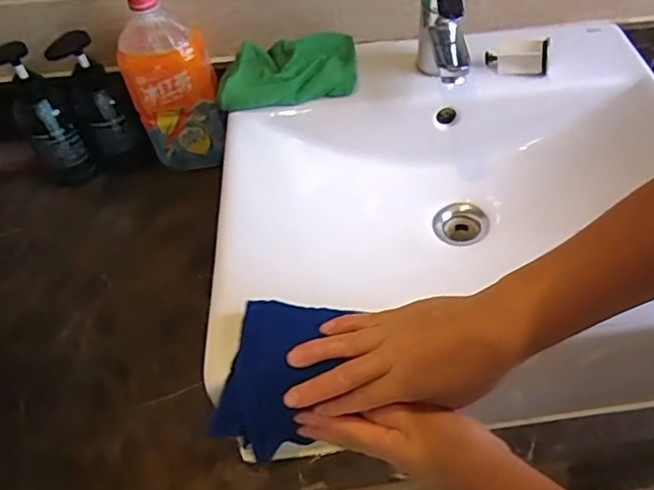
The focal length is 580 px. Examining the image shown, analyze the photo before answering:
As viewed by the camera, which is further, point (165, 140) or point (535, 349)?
point (165, 140)

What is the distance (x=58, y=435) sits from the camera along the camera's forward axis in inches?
21.73

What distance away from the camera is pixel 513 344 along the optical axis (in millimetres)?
357

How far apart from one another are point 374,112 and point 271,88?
0.110 m

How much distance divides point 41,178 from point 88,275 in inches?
7.14

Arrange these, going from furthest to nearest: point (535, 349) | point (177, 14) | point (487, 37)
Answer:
point (177, 14) > point (487, 37) > point (535, 349)

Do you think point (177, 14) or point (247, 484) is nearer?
point (247, 484)

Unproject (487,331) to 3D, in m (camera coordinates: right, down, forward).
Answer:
(0.105, 0.056, 0.363)

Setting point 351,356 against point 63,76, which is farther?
point 63,76

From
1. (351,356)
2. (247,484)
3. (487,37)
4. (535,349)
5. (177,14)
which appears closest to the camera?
(535,349)

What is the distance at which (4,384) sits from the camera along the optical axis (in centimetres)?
60.8

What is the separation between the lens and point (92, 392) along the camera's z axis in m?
0.582

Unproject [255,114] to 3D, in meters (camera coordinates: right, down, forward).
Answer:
(-0.069, -0.136, 0.636)

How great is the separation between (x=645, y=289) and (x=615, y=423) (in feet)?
0.669

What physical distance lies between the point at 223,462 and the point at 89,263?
1.000 ft

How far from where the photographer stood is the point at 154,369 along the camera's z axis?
590mm

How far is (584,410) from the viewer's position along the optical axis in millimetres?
490

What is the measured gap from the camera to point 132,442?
0.538m

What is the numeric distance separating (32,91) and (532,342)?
645 mm

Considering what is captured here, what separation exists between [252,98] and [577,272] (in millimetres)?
402

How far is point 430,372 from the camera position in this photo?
369mm

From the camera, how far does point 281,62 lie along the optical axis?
0.649 m

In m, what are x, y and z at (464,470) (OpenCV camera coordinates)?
(0.086, 0.140, 0.349)
